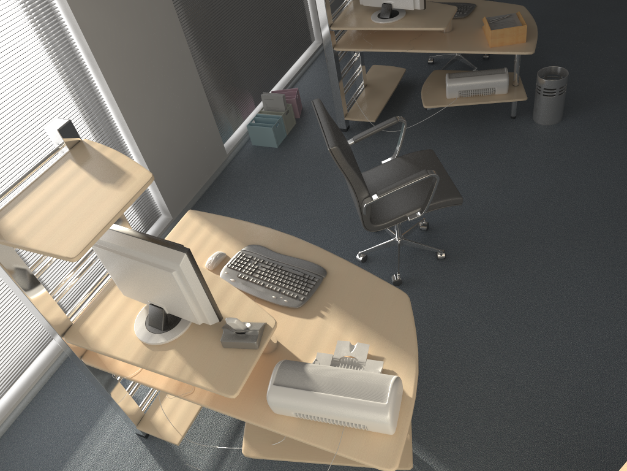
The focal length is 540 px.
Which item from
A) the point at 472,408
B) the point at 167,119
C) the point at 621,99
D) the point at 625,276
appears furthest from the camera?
the point at 621,99

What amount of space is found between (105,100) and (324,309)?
2.10m

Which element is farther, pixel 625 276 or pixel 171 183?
pixel 171 183

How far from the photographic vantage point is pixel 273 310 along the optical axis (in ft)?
7.51

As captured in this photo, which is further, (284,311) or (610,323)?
(610,323)

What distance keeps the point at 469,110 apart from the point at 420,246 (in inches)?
65.5

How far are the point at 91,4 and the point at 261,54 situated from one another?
196 centimetres

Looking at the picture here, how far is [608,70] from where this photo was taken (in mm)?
4427

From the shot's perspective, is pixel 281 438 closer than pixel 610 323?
Yes

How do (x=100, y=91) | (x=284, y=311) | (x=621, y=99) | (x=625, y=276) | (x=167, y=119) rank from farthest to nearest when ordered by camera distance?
1. (x=621, y=99)
2. (x=167, y=119)
3. (x=100, y=91)
4. (x=625, y=276)
5. (x=284, y=311)

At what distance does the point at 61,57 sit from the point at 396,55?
326cm

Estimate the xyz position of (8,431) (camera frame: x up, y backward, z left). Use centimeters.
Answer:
(-108, -298, 168)

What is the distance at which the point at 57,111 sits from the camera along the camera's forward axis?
10.1 ft

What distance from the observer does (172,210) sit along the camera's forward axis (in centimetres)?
400

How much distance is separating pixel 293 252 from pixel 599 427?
1.57 metres

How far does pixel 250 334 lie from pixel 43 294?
2.70 feet

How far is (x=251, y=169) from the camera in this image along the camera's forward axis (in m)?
4.36

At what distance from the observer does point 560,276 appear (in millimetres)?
3044

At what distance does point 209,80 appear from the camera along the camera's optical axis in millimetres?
4237

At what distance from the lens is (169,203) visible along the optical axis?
395 cm

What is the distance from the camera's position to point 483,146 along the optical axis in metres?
4.02

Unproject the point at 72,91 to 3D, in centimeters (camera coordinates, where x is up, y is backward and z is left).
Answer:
(83, -314, 139)

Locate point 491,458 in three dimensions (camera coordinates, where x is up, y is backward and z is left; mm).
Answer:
(-985, -2404, -788)
